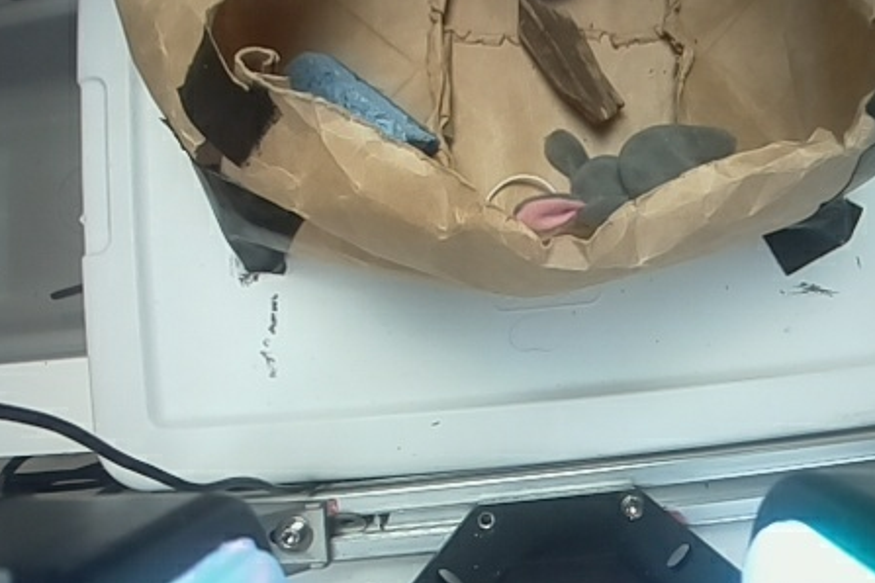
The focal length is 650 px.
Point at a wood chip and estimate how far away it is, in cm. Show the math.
Position in the image: (572, 61)
Edges: (540, 75), (587, 43)
Size in the image = sqrt((587 - 540)**2 + (75 - 43)**2) = 57 px
Actual size ~ 2.5 cm
Distance from the camera = focal length * actual size / size in the image = 650 * 2.5 / 57 = 28.5 cm
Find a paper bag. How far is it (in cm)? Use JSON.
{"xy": [388, 202], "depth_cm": 16.5}
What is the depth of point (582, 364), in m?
0.282
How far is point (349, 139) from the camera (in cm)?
16.4
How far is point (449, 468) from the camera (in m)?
0.280
